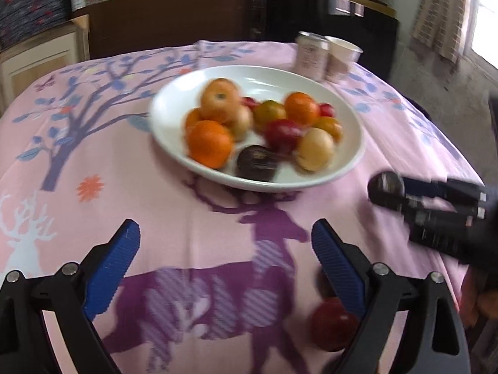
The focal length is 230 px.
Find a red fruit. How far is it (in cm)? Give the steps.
Pixel: (283, 134)
Edge pixels: (266, 127), (297, 143)
Span in pixels = √((297 - 266)² + (143 - 127)²) = 35 px
True span ≈ 3.4 cm
Distance from the camera = focal length × true span / span in pixels = 230 × 3.4 / 35 = 22.3 cm
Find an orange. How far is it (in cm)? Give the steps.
Pixel: (210, 143)
Edge pixels: (190, 131), (229, 156)
Span in pixels = √((229 - 190)² + (156 - 131)²) = 46 px
True span ≈ 3.9 cm
Distance from the camera = focal length × true span / span in pixels = 230 × 3.9 / 46 = 19.5 cm
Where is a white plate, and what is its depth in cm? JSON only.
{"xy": [258, 83], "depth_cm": 34.7}
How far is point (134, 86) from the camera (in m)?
0.36
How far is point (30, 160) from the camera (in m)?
0.22
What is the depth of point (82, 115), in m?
0.29
